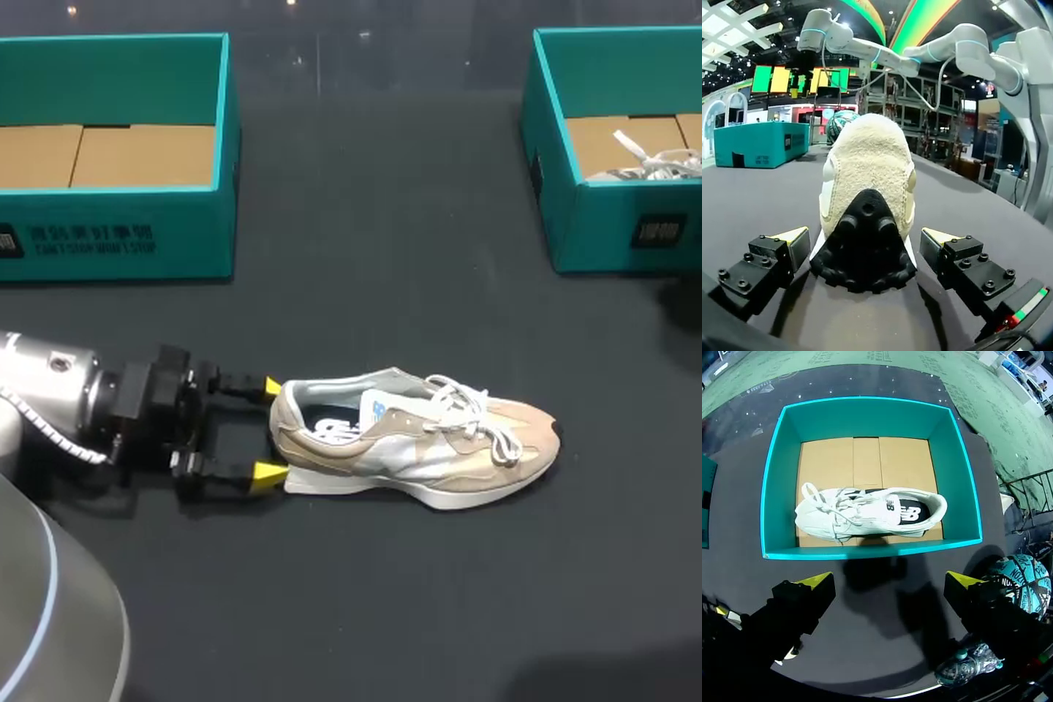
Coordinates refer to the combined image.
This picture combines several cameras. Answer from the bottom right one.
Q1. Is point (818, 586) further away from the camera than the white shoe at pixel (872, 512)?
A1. No

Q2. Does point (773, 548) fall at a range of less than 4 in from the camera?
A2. No

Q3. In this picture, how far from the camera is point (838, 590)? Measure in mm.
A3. 330 mm

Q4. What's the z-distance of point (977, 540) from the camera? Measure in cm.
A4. 22.7 cm

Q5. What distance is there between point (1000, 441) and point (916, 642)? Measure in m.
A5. 2.352 m

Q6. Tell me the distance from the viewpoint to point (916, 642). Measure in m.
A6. 0.338 m

